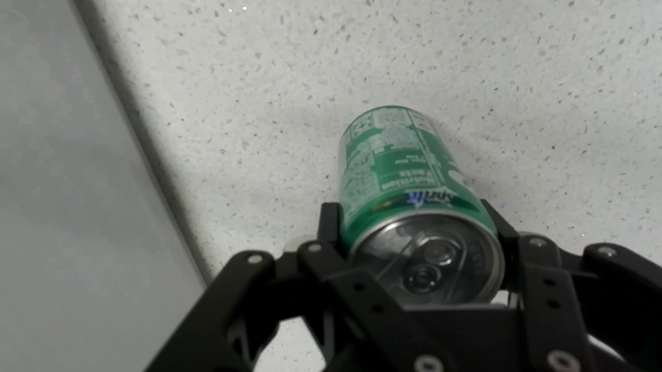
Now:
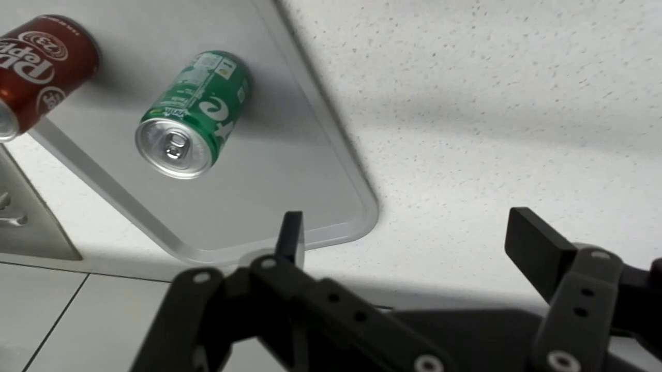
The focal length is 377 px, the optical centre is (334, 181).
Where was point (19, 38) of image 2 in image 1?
out of view
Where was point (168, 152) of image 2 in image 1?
moved
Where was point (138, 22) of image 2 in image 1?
out of view
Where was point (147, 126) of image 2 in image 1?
moved
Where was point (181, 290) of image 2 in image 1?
on the gripper
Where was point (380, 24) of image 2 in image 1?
[261, 124]
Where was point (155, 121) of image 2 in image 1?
moved
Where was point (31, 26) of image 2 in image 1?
out of view
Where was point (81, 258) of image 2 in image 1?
out of view
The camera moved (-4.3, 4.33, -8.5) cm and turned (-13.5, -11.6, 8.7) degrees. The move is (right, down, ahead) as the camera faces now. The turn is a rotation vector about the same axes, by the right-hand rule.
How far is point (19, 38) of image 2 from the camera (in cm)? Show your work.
In image 1: out of view, so can't triangulate
Estimated depth ≈ 27.8 cm
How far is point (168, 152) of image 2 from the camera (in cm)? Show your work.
In image 1: it moved, so can't triangulate
Estimated depth ≈ 26.4 cm
